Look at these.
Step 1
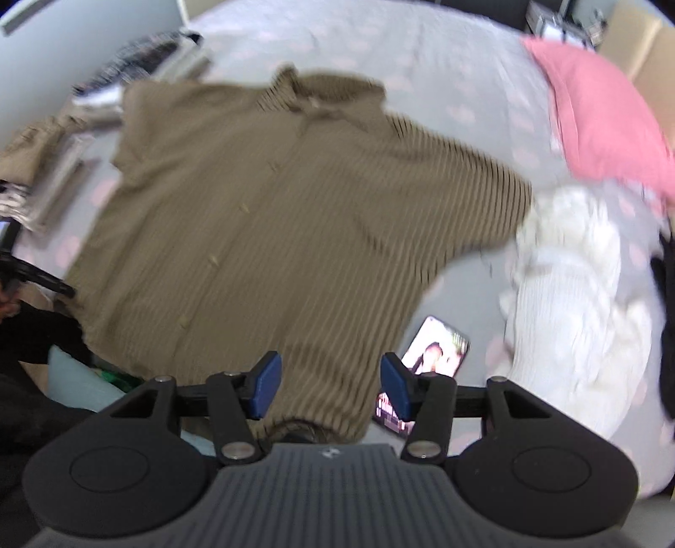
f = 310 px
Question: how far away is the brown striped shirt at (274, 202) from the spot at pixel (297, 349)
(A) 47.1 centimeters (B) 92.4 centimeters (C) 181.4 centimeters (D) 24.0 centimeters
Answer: D

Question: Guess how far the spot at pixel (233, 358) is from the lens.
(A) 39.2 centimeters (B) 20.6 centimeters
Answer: A

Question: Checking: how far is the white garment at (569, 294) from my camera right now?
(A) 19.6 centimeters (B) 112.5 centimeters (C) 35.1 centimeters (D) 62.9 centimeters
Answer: C

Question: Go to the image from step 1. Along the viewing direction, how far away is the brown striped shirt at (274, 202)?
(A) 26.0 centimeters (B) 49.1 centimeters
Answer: B

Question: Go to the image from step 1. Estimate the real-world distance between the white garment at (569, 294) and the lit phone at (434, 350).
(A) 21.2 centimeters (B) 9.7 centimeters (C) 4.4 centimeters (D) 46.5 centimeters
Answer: A

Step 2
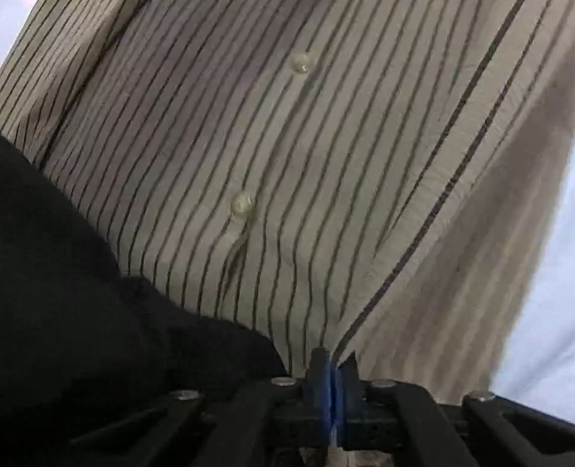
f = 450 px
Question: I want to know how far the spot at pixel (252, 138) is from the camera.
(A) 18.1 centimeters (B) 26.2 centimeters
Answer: B

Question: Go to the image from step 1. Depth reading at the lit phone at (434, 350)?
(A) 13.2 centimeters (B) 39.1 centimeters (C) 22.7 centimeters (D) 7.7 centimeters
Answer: B

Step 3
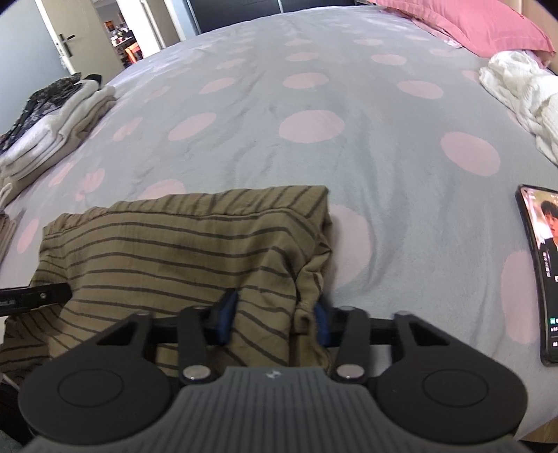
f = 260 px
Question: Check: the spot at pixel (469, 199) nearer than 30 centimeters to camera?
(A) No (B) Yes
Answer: B

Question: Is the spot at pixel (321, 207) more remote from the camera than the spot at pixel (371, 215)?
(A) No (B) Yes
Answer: A

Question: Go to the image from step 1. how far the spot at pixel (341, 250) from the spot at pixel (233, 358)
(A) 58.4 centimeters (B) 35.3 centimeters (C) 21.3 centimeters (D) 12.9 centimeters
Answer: C

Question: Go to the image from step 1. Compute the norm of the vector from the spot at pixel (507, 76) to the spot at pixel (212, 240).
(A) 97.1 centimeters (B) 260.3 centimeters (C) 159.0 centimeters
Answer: A

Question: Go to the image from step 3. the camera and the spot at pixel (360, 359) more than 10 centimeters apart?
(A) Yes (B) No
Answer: B

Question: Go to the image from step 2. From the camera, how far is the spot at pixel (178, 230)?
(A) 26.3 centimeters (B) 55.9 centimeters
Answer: A

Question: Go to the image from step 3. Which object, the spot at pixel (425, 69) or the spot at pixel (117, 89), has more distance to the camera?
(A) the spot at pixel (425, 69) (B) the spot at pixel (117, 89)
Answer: B

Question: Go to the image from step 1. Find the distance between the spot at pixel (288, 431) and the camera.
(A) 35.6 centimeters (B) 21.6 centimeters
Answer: A

